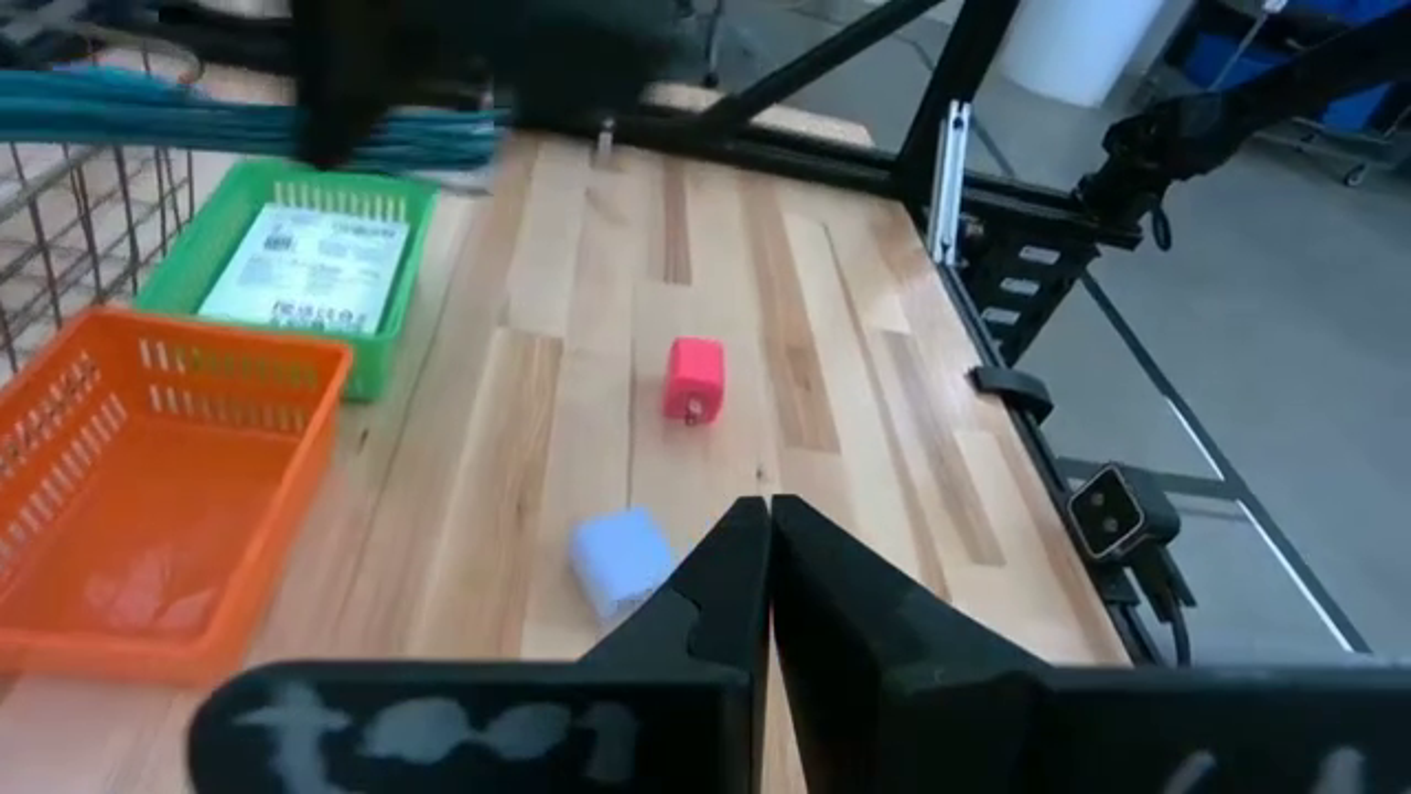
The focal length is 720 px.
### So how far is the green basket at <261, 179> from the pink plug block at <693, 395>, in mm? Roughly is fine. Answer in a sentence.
A straight line from the green basket at <261, 179> to the pink plug block at <693, 395> would be 289 mm long.

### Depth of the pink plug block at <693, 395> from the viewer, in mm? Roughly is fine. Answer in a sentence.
The camera is separated from the pink plug block at <693, 395> by 418 mm.

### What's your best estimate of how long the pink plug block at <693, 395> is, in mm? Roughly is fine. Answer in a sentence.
Taking its longest dimension, the pink plug block at <693, 395> measures about 52 mm.

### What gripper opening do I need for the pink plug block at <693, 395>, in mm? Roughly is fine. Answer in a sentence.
The breadth of the pink plug block at <693, 395> is about 33 mm.

